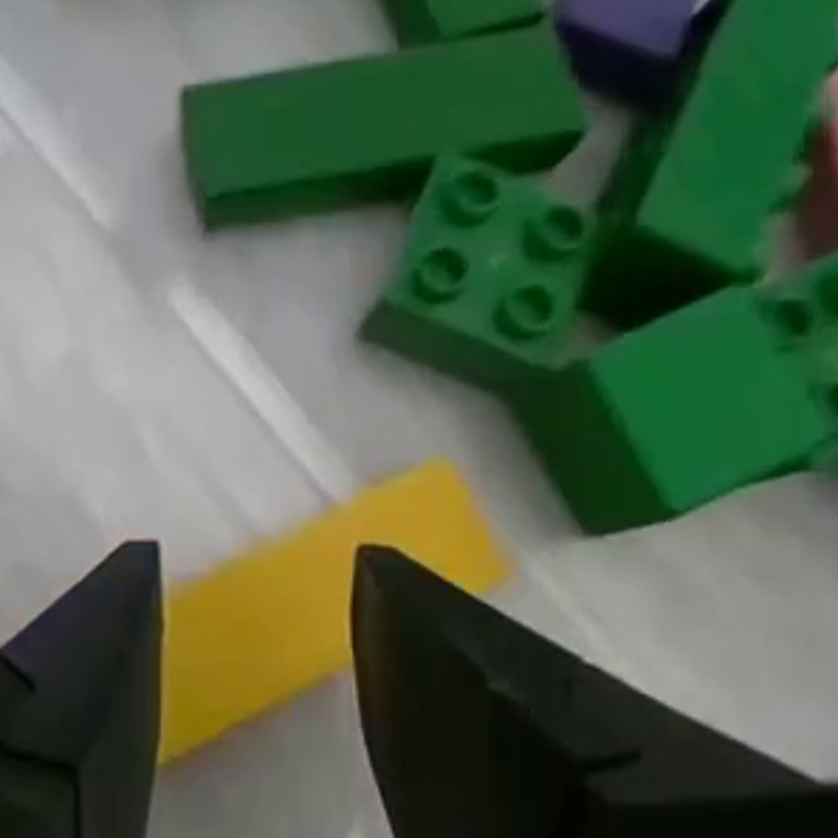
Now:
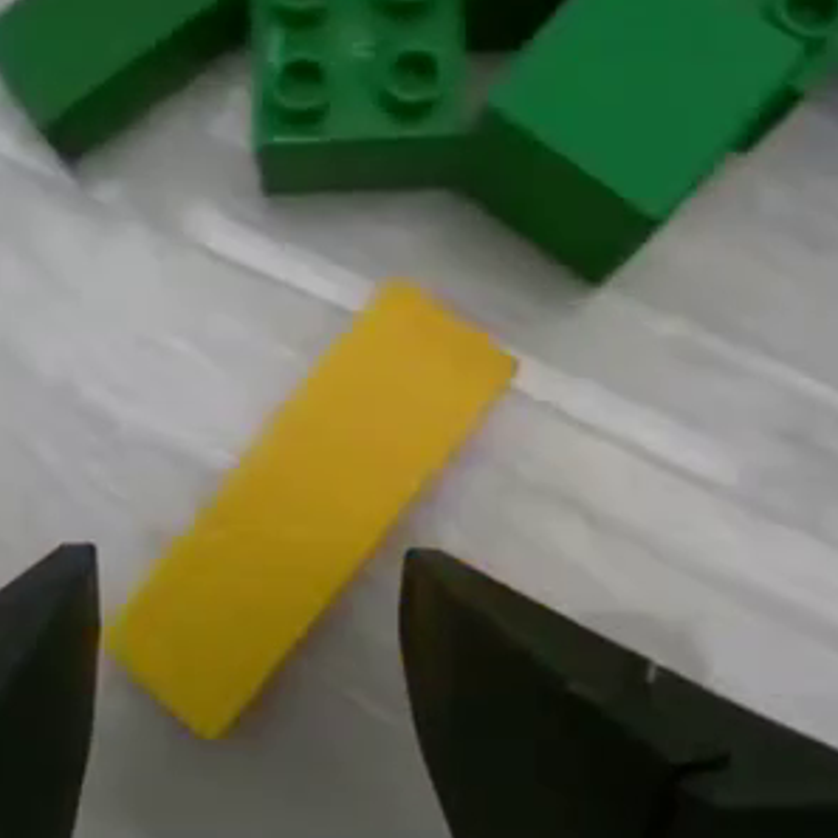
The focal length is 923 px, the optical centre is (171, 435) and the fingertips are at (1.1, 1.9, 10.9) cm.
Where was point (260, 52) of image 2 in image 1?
[418, 224]
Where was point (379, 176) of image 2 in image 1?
[460, 367]
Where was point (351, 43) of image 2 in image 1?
[493, 254]
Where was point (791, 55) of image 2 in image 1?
[818, 433]
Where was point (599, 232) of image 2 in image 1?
[613, 497]
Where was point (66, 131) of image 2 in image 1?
[218, 204]
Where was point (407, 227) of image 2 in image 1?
[461, 417]
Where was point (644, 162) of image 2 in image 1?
[682, 463]
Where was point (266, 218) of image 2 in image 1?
[348, 353]
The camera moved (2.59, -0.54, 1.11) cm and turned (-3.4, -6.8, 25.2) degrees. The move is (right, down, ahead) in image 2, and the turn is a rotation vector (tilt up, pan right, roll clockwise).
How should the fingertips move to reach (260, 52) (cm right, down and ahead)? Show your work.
Same point in image 1: (418, 224)
Lens distortion: small
With the camera's turn undone = (418, 224) rotated by (3.4, 6.8, -25.2) degrees = (408, 44)
Parallax in x = 408 − 260 = 148 px
Pixels from centre = 408 − 171 = 237 px
Depth = (focal length × move right − pixels from centre × move ahead) ÷ parallax = (923 × 2.59 − 237 × 1.11) ÷ 148 = (2390.57 − 263.07) ÷ 148 = 2127.5 ÷ 148 = 14.4 cm
Right of the camera = (x − centre x) × depth ÷ focal length = (260 − 171) × 14.4 ÷ 923 = 1.4 cm
Down from the camera = (y − centre y) × depth ÷ focal length = (52 − 435) × 14.4 ÷ 923 = -6.0 cm
Offset = (right, down, depth) − fingertips = (1.4, -6.0, 14.4) − (1.1, 1.9, 10.9) = (0.3, -7.9, 3.5) cm
Between the fingers? no
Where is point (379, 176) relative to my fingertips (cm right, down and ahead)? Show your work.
Same point in image 1: (460, 367)
Lens distortion: small
With the camera's turn undone = (460, 367) rotated by (3.4, 6.8, -25.2) degrees = (513, 161)
Parallax in x = 513 − 379 = 134 px
Pixels from centre = 513 − 171 = 342 px
Depth = (focal length × move right − pixels from centre × move ahead) ÷ parallax = (923 × 2.59 − 342 × 1.11) ÷ 134 = (2390.57 − 379.62) ÷ 134 = 2010.95 ÷ 134 = 15.0 cm
Right of the camera = (x − centre x) × depth ÷ focal length = (379 − 171) × 15.0 ÷ 923 = 3.4 cm
Down from the camera = (y − centre y) × depth ÷ focal length = (176 − 435) × 15.0 ÷ 923 = -4.2 cm
Offset = (right, down, depth) − fingertips = (3.4, -4.2, 15.0) − (1.1, 1.9, 10.9) = (2.3, -6.1, 4.1) cm
Between the fingers? no
